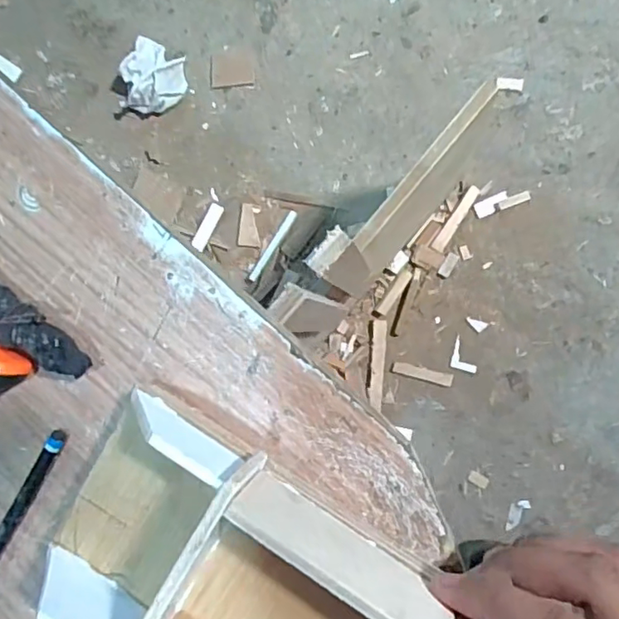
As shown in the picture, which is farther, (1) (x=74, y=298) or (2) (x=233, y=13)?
(2) (x=233, y=13)

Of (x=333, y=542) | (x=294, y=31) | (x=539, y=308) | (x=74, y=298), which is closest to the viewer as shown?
(x=333, y=542)

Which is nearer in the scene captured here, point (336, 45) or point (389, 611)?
point (389, 611)

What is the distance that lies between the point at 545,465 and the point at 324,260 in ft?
2.262

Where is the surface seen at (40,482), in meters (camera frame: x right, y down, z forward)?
(-0.129, 0.083, 0.272)

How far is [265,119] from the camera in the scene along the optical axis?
1047mm

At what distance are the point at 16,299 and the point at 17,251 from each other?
28 mm

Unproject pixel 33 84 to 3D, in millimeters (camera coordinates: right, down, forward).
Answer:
(-533, -435, 1101)

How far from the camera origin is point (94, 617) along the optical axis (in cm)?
22.5

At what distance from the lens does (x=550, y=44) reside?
97.1 centimetres

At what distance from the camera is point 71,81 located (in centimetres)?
109.9

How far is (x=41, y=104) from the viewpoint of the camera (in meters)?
1.106

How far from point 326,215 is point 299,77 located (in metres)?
0.259

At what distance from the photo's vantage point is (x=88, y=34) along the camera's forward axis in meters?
1.108

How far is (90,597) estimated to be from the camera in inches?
9.20

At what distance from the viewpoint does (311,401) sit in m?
0.253

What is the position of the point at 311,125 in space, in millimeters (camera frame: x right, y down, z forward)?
(4, -334, 1035)

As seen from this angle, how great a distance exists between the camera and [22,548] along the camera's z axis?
0.900 feet

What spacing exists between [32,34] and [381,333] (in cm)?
90.8

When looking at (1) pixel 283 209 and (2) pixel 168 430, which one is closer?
(2) pixel 168 430

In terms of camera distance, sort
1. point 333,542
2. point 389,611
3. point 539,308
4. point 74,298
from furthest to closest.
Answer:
point 539,308 > point 74,298 > point 333,542 > point 389,611

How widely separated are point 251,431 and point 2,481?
0.127 meters

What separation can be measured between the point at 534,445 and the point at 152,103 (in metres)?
0.902
